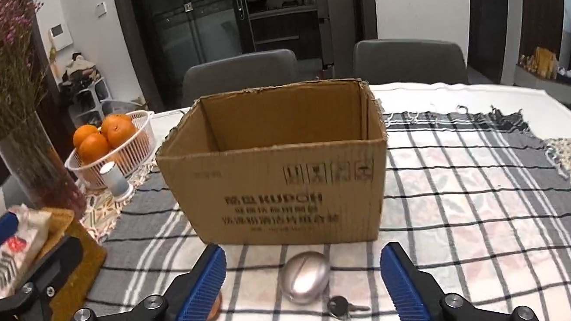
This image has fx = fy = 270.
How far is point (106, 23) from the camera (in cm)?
122.1
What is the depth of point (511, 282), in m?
0.227
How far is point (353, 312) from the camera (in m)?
0.249
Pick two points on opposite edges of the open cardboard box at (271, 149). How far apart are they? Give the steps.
Actual size ≈ 20.5 cm
Edge pixels: (269, 86), (274, 244)
Size in pixels = √((274 − 269)² + (244 − 86)²) = 158 px
